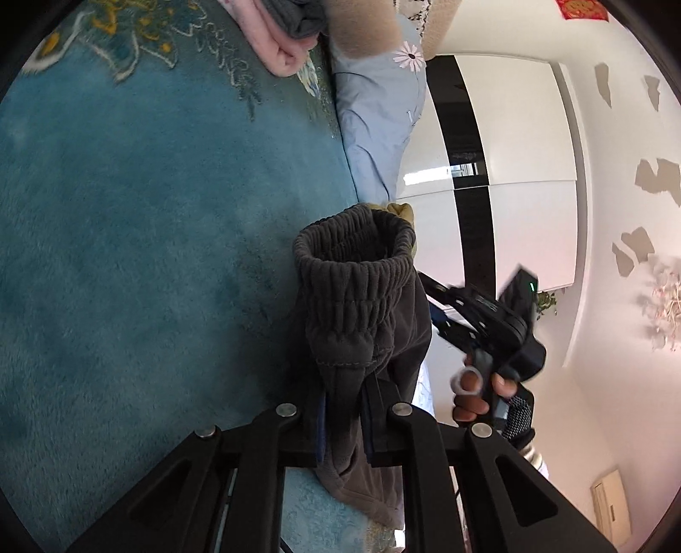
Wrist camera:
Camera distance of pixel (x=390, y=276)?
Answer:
around 8.9 cm
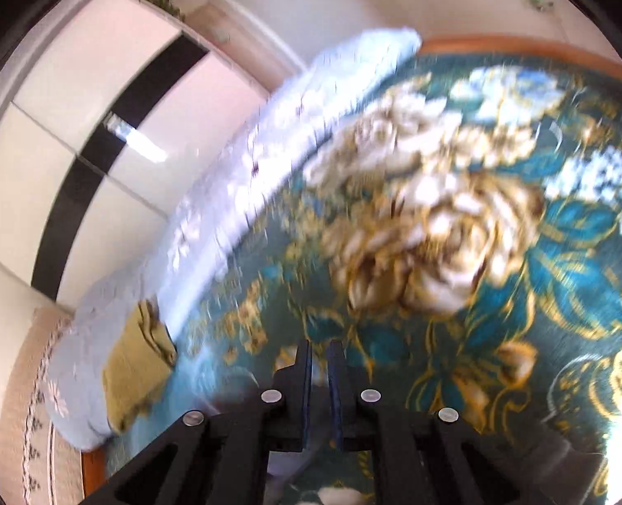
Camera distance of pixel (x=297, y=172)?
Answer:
around 48.4 cm
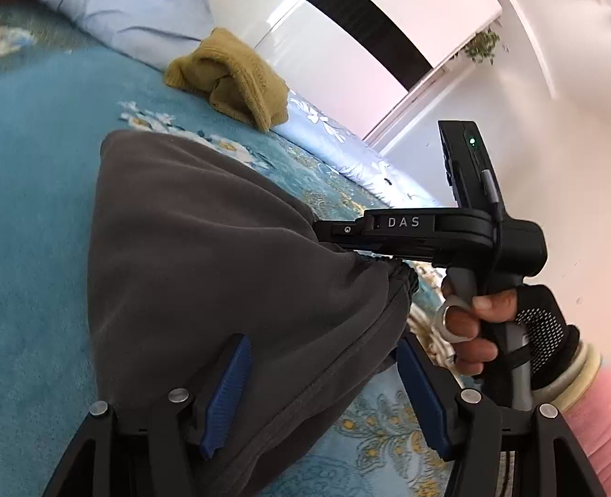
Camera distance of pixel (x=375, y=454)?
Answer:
around 16.2 cm
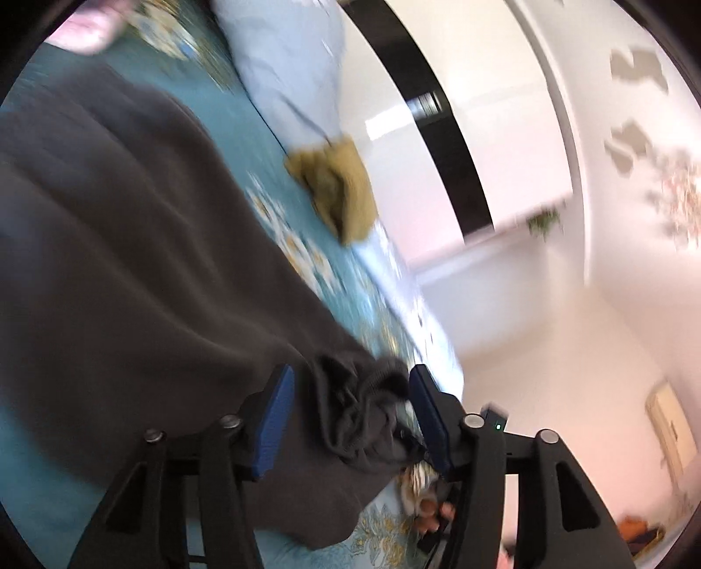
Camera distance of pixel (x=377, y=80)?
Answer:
around 129.0 cm
